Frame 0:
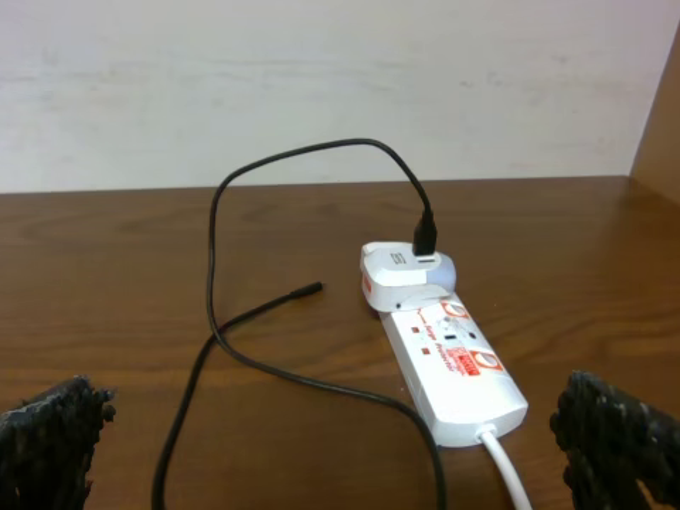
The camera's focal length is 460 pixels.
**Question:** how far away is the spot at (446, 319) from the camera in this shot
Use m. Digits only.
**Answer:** 0.344

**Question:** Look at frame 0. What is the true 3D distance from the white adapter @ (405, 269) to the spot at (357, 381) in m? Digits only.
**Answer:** 0.092

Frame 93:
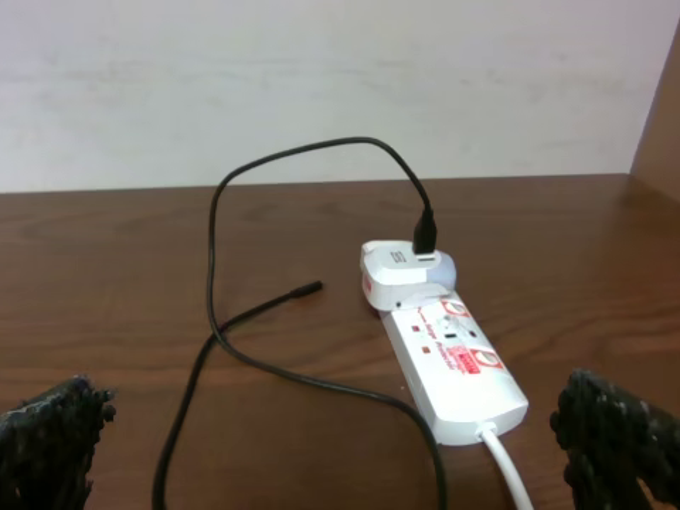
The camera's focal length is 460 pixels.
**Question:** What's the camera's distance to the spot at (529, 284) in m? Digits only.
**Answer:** 0.419

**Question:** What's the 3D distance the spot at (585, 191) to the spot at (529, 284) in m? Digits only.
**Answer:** 0.251

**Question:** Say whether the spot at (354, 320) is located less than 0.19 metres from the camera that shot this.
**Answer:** no

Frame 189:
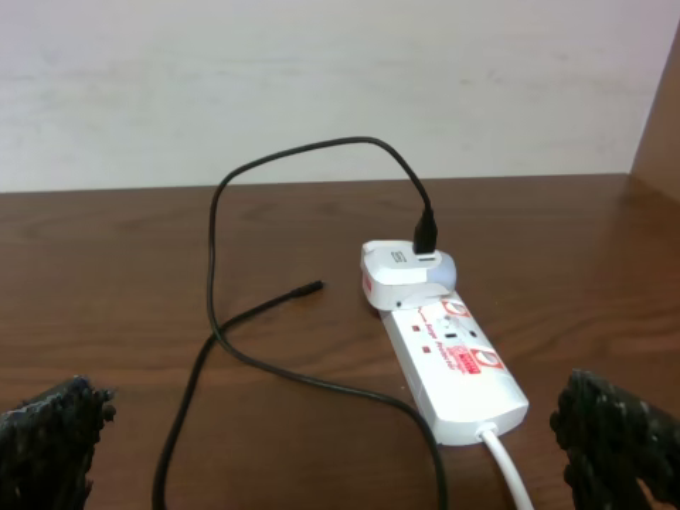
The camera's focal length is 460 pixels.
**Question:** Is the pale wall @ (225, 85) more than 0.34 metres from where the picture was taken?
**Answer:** yes

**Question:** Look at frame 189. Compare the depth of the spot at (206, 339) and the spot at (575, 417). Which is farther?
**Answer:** spot at (206, 339)

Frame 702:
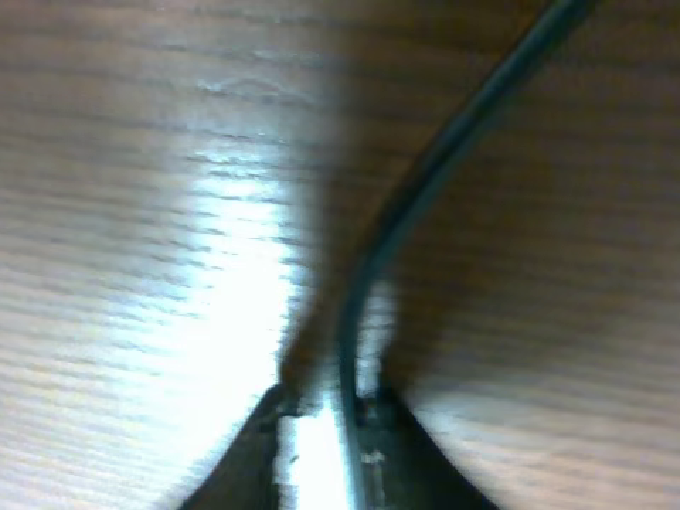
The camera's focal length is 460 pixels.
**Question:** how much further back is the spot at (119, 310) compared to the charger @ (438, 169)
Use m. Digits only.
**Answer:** 0.021

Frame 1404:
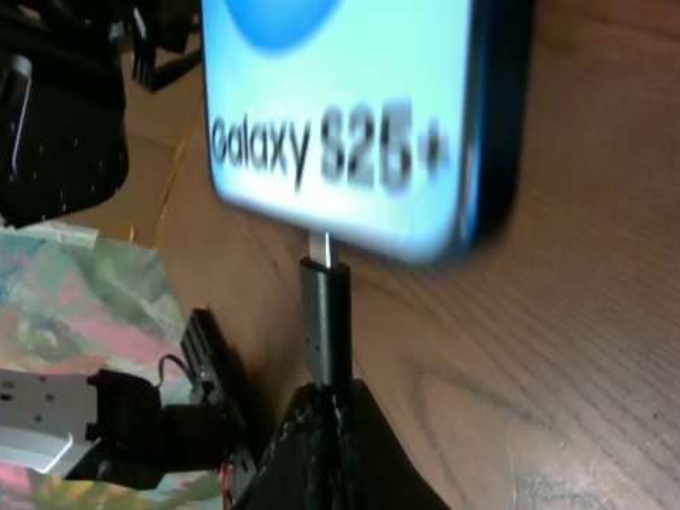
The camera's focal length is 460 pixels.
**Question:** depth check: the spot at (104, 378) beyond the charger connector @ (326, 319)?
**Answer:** yes

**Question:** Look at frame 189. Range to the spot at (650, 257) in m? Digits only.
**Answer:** 0.464

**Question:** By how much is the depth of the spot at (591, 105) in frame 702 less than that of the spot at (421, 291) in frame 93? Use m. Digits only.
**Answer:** 0.288

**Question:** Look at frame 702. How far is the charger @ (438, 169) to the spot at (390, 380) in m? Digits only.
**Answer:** 0.042

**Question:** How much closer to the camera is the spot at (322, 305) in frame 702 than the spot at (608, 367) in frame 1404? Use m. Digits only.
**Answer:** 0.136

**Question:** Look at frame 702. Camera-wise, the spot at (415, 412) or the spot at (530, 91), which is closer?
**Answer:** spot at (530, 91)

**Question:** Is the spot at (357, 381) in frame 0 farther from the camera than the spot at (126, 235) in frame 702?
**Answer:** yes

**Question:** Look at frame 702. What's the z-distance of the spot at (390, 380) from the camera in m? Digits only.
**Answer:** 0.090

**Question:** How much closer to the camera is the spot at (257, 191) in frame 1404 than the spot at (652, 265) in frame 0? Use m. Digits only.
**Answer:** 0.372

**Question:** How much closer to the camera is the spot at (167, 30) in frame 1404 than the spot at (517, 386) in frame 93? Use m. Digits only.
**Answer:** 0.151

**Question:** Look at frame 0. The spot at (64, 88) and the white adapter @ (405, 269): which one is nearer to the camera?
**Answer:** white adapter @ (405, 269)

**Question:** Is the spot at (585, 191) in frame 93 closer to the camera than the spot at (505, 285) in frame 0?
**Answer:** no

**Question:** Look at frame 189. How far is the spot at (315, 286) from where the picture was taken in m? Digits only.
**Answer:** 0.401

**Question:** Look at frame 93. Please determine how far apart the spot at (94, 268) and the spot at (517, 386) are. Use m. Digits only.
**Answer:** 0.377

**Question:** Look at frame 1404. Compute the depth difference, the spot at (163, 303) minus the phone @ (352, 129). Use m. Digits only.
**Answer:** 0.945

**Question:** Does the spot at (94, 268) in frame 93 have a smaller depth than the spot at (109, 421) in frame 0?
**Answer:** no

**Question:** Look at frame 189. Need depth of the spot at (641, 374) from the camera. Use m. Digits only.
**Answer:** 0.330

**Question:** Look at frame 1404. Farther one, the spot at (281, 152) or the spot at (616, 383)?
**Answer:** spot at (616, 383)

